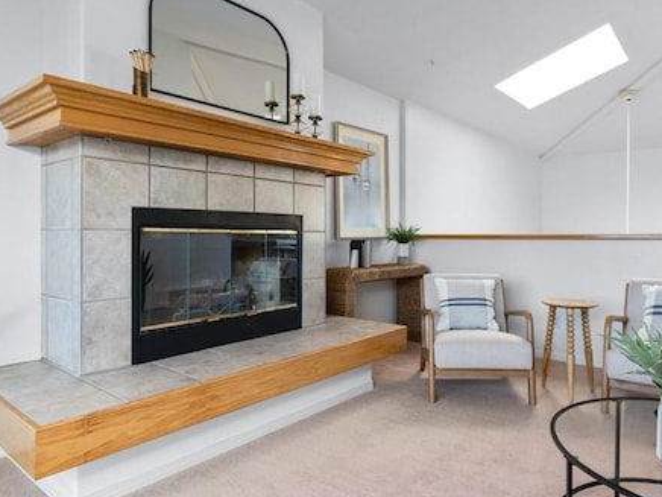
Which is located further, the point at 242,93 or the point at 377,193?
the point at 377,193

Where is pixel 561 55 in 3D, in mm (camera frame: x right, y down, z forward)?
(2305, -1928, 4516)

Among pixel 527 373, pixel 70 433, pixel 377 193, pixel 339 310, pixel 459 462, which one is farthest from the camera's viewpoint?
pixel 377 193

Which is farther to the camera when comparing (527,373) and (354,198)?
(354,198)

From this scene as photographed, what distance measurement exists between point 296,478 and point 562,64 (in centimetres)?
460

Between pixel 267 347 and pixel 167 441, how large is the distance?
0.71 metres

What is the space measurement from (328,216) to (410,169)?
1.33 m

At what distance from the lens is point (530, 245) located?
414 centimetres

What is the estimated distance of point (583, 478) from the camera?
2.05 m

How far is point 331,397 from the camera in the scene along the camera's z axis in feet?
9.97

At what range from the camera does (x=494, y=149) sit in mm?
6352

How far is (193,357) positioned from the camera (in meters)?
2.54

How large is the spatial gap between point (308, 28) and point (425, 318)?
2.21 m

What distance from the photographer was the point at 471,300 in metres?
3.43

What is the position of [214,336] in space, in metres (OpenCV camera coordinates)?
(-0.65, 0.50, 2.75)

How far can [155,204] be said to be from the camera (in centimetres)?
246

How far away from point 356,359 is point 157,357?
1.12m

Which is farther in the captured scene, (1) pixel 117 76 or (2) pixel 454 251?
(2) pixel 454 251

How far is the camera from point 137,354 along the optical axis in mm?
2410

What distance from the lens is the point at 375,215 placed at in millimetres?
4599

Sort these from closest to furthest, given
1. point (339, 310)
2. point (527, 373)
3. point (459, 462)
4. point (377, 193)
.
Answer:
point (459, 462) < point (527, 373) < point (339, 310) < point (377, 193)

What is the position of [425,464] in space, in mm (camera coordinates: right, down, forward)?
(457, 1026, 2239)

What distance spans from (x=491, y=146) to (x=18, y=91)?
5.55 meters
